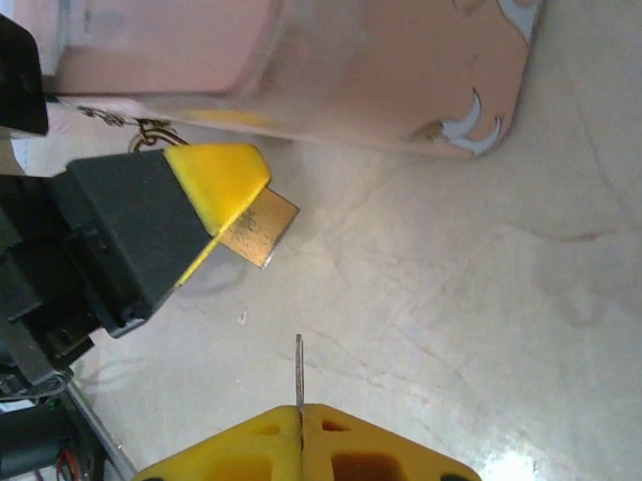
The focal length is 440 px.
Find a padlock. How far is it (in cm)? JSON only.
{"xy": [262, 231], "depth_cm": 17.6}
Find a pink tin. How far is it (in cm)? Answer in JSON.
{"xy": [390, 61], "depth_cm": 9.0}
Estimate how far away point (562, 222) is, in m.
0.12
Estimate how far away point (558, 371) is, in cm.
12.2
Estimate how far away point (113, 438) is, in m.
0.37
